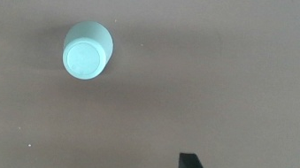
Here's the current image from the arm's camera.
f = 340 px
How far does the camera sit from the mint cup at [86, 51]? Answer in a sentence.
Measured from the camera, the mint cup at [86, 51] is 43.8 cm away.

